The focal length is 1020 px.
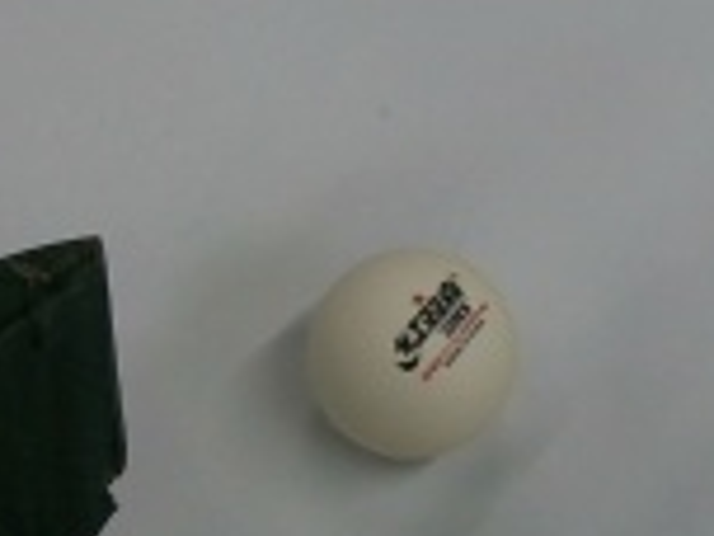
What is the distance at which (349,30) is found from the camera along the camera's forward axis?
0.270 m

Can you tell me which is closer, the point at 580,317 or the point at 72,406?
the point at 72,406

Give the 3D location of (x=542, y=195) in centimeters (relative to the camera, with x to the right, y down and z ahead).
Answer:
(4.5, -1.8, 24.4)

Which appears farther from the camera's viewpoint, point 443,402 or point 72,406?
point 443,402

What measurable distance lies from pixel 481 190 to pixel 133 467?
100mm

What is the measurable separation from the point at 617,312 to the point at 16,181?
13.8cm

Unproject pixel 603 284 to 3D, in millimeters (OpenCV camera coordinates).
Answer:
(57, 4, 231)

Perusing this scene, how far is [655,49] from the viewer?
0.273 meters

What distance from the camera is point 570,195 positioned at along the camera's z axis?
0.244 metres

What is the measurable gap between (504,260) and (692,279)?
4.5cm

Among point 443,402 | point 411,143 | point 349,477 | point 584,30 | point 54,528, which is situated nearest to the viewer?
point 54,528

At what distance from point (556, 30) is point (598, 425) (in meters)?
0.117

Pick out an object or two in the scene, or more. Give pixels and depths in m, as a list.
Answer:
- ball (415, 350): 0.177 m

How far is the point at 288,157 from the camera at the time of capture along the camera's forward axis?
246 mm

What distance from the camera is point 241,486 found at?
0.202 metres

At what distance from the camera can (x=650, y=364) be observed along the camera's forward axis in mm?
220

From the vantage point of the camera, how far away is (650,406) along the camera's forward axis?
0.214m

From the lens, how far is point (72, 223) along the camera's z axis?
23.4cm
